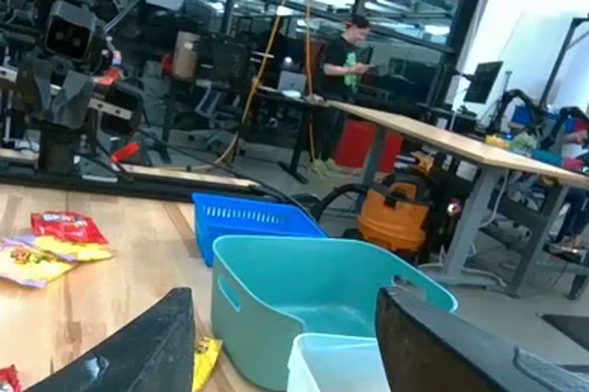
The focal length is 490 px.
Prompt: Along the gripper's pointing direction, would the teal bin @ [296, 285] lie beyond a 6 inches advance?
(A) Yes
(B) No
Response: (A)

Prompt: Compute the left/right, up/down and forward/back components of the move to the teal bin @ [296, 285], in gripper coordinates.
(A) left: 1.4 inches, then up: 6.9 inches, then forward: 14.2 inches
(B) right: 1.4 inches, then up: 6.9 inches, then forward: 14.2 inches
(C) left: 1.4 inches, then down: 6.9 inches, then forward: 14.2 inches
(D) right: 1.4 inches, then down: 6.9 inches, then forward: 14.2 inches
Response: (D)

